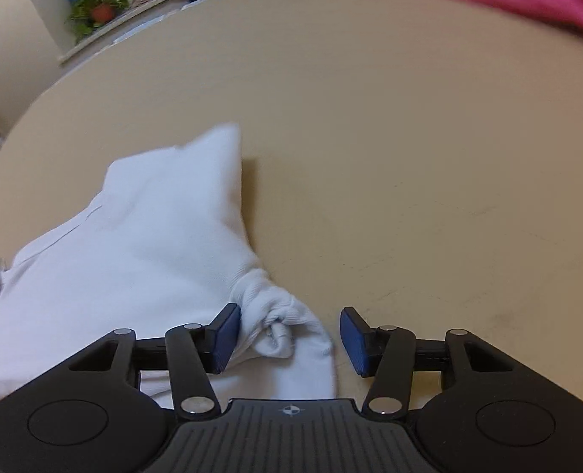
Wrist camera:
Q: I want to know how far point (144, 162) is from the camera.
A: roughly 26.6 cm
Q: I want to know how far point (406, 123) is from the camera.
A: roughly 25.1 cm
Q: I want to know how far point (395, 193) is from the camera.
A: roughly 21.1 cm
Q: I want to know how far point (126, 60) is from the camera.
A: roughly 67.4 cm
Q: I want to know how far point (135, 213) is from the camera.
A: roughly 22.8 cm
